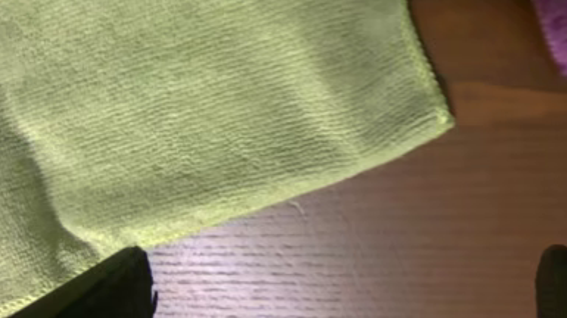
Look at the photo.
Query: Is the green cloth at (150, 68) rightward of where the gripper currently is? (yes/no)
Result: No
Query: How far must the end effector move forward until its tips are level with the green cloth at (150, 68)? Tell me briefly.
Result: About 9.1 cm along the axis.
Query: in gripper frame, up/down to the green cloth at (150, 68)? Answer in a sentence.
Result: Jog 1.4 cm up.
